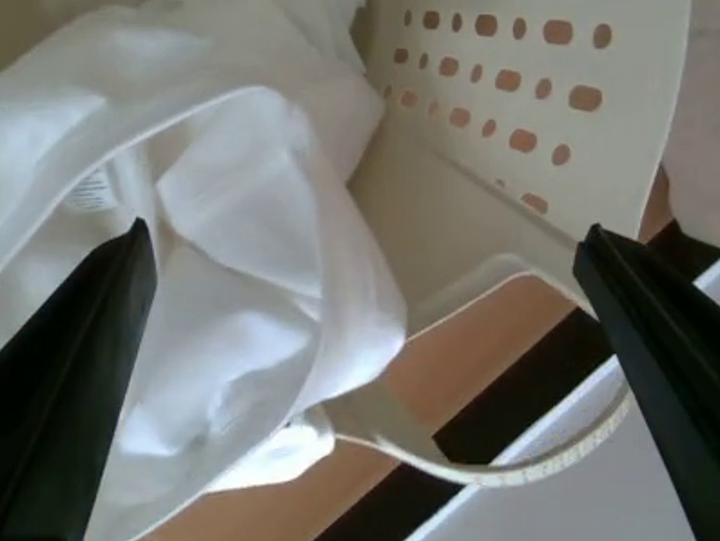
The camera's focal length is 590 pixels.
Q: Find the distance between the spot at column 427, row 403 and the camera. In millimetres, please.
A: ~805 mm
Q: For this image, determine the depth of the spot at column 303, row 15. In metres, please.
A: ~0.478 m
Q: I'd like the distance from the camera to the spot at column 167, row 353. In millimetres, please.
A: ~237 mm
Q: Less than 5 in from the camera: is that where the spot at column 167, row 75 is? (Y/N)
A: N
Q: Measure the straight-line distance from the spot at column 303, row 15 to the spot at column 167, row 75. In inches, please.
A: ~11.1 in
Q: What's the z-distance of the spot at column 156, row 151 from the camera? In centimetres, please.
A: ~22.7 cm
